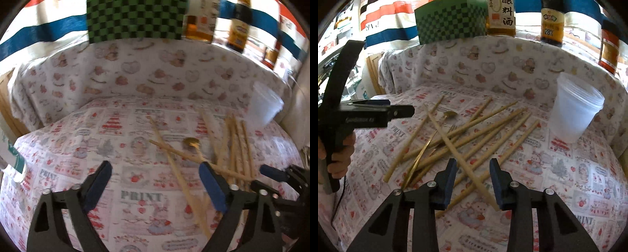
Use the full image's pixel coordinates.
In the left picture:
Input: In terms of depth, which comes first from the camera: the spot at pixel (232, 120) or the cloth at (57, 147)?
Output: the cloth at (57, 147)
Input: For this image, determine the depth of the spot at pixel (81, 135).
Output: 19.4 cm
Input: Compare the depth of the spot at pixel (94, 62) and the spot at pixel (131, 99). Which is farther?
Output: the spot at pixel (131, 99)
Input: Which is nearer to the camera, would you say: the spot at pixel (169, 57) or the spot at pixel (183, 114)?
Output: the spot at pixel (169, 57)
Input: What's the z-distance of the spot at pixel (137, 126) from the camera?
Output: 21.6 cm
